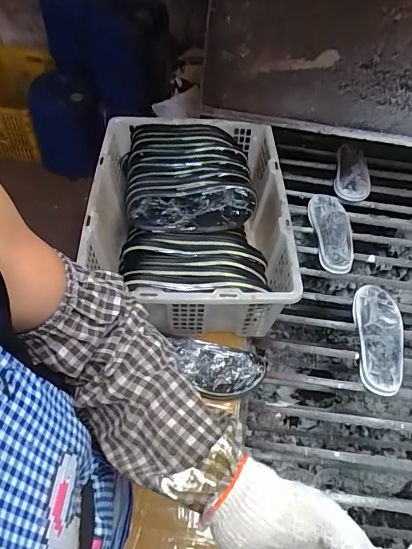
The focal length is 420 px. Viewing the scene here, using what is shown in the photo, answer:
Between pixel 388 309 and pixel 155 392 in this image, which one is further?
pixel 388 309

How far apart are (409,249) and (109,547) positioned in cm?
109.7

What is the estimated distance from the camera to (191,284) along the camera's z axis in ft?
2.108

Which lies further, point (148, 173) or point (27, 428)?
point (148, 173)

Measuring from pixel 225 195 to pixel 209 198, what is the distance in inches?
1.24

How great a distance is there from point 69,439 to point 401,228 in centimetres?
105.2

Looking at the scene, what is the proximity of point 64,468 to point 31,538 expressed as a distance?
5.0 centimetres

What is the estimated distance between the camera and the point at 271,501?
340mm

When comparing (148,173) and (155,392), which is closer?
(155,392)

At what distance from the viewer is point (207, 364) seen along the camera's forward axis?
0.723m

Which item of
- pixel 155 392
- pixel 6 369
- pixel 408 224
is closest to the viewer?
pixel 6 369

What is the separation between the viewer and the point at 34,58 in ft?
7.992

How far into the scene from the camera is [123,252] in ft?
2.195

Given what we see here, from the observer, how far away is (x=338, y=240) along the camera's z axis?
3.307ft

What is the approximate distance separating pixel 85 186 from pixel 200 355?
1763 mm

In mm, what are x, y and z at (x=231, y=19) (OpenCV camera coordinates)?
(52, -511, 840)

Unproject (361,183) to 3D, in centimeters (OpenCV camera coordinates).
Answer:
(43.2, -25.2, 116.7)

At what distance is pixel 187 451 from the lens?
0.375 meters

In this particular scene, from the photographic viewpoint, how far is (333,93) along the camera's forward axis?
920 mm

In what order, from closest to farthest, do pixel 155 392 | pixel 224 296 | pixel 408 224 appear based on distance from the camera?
pixel 155 392 → pixel 224 296 → pixel 408 224

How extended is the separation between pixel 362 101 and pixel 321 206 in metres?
0.269

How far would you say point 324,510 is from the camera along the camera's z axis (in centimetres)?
33.3

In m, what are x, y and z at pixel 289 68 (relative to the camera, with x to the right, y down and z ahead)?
(0.177, -0.435, 0.888)
